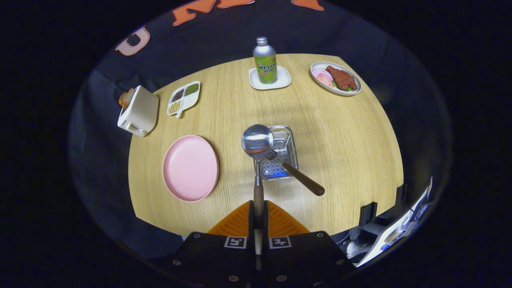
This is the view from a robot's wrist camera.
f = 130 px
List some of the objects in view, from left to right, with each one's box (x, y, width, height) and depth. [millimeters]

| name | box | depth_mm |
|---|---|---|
| pink plate | [162, 135, 56, 67] | 332 |
| white divided dish | [167, 81, 34, 37] | 400 |
| white divided dish | [249, 66, 42, 24] | 368 |
| green soda bottle | [253, 37, 24, 47] | 247 |
| metal strainer basket | [260, 125, 38, 55] | 300 |
| brown cooked meat | [326, 66, 32, 24] | 309 |

